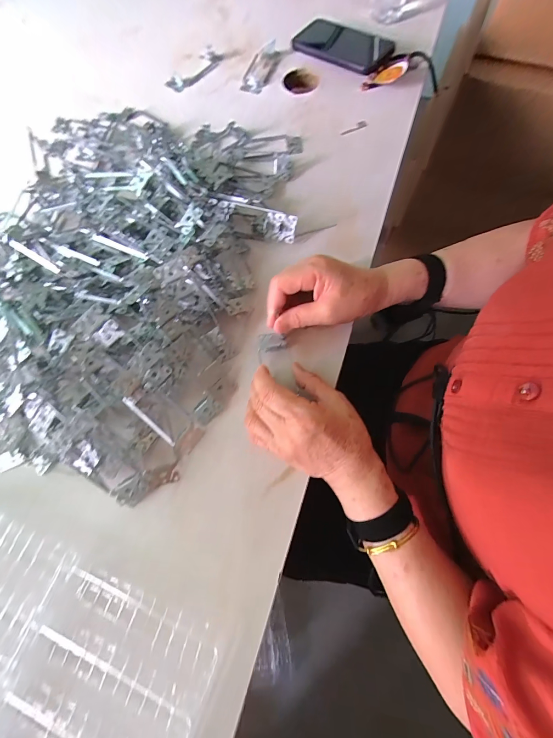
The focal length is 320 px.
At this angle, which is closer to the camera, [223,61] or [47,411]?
[47,411]

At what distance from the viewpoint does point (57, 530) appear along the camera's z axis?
331 mm

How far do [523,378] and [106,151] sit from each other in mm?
606

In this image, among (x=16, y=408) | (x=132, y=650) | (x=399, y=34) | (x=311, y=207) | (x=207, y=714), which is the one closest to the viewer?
(x=207, y=714)

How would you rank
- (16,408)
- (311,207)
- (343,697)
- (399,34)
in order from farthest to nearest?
(343,697), (399,34), (311,207), (16,408)

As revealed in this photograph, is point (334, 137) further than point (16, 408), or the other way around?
point (334, 137)

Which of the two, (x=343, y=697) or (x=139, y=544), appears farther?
(x=343, y=697)

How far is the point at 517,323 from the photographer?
238 millimetres

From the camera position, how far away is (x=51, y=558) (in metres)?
0.32

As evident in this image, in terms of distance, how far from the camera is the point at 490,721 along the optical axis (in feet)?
0.73

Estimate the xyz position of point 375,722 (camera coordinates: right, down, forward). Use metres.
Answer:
(0.301, 1.076, 0.962)

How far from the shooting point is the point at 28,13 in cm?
56.9

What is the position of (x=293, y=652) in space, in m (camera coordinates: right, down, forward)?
(0.048, 0.793, 0.884)

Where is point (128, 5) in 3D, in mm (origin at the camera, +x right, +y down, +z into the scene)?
(-249, -611, 531)

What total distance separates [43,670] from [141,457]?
0.20 metres

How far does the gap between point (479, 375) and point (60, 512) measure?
1.403ft

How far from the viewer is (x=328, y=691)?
102.6cm

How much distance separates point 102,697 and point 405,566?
0.30m

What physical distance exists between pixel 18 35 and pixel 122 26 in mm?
229

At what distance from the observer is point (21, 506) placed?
1.112 feet

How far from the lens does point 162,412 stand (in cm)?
36.0

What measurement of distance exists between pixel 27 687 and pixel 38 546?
4.57 inches

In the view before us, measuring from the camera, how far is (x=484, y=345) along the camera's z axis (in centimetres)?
26.0
